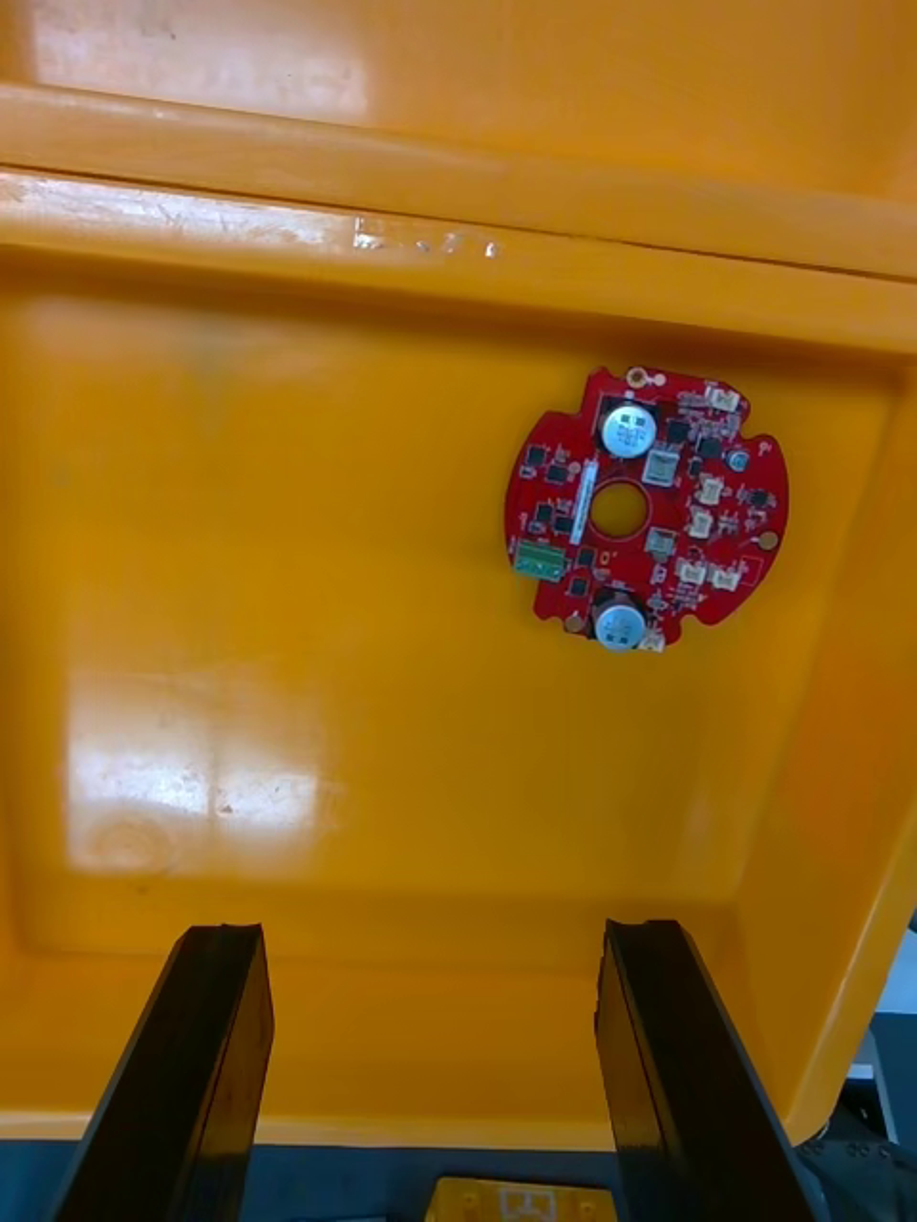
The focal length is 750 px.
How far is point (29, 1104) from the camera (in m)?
0.264
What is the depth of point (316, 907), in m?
0.311
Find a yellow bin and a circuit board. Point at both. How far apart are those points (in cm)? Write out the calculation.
Yellow bin: pixel (272, 363), depth ≈ 23.3 cm
Circuit board: pixel (715, 516), depth ≈ 24.3 cm
Gap across the image ≈ 14.9 cm
Depth gap = 24.3 - 23.3 = 1.0 cm
Total distance = √(gap across the image² + depth gap²) = √(14.9² + 1.0²) = 14.9 cm
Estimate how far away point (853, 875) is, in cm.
25.0
